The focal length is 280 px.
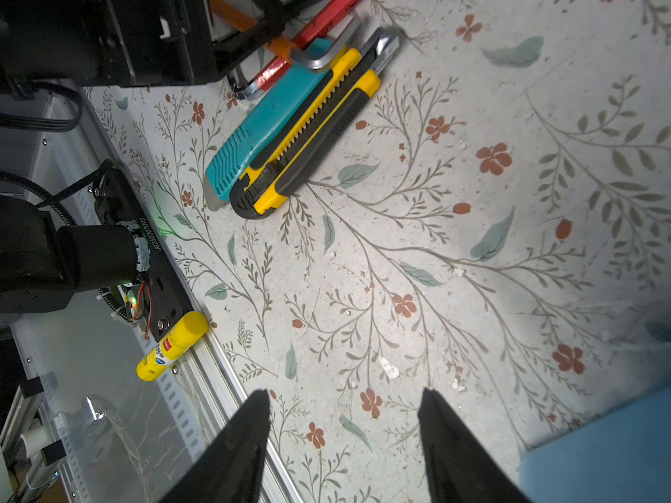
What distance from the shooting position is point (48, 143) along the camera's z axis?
450 millimetres

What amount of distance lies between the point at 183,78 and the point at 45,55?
0.056m

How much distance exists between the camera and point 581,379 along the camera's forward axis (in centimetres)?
14.0

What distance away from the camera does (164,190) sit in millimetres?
306

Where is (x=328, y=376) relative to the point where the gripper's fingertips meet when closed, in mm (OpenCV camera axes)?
(-8, 42, 126)

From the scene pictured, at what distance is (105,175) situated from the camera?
34.7 centimetres

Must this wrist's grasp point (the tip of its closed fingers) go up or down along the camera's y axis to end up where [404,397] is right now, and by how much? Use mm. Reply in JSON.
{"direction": "down", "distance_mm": 44}

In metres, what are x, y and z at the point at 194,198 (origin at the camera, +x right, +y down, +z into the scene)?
(-0.138, -0.049, 0.282)

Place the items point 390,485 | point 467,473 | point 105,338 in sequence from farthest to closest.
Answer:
point 105,338, point 390,485, point 467,473

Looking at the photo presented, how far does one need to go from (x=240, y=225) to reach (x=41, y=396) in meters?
0.640

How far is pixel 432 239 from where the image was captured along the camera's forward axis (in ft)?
0.561

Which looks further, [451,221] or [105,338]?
[105,338]

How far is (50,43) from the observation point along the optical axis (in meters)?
0.130

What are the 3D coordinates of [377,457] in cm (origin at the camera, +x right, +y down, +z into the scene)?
(3.1, 14.0, 20.6)

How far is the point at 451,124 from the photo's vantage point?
159 mm

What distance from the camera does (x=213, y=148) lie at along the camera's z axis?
0.859 ft

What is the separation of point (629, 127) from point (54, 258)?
1.304 ft

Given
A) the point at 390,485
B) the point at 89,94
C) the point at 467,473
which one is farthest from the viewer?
the point at 89,94

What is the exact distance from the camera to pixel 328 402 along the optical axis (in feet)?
0.733

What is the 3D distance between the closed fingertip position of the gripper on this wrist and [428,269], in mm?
103

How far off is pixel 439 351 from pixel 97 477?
601 millimetres

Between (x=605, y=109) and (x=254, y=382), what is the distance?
29.9cm

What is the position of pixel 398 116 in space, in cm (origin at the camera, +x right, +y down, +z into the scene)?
(3.9, -7.9, 17.4)

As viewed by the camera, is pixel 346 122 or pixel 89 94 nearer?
pixel 346 122

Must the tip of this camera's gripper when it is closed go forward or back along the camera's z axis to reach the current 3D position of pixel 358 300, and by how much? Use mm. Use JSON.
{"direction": "forward", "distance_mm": 106}

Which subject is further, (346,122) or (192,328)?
(192,328)

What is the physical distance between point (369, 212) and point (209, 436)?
282 mm
